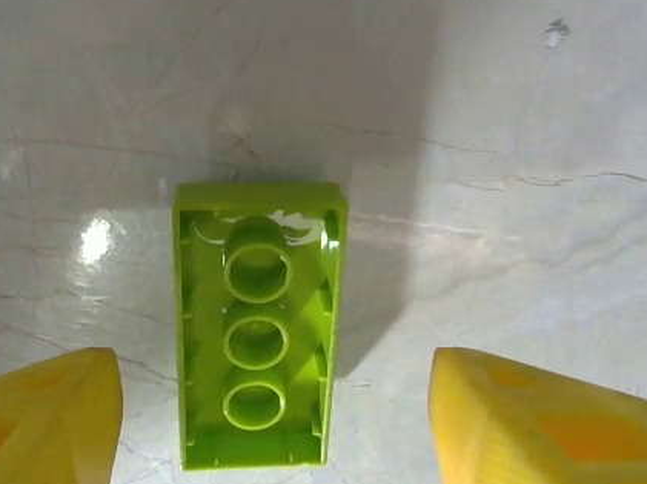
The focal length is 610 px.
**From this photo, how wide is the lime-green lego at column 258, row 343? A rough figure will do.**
3 centimetres

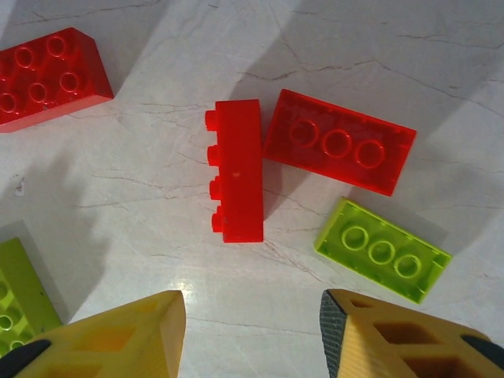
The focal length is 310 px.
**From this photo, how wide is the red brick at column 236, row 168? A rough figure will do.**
2 centimetres

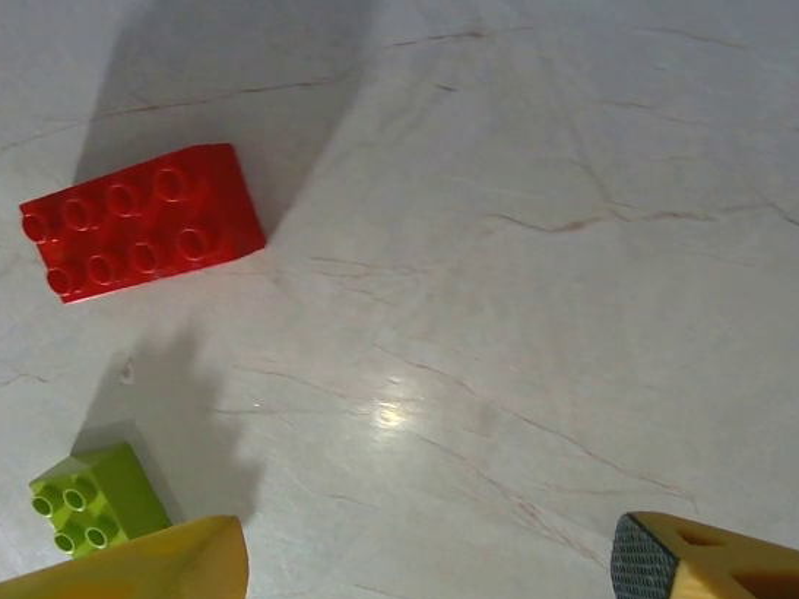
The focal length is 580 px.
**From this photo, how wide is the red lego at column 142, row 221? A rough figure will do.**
3 centimetres

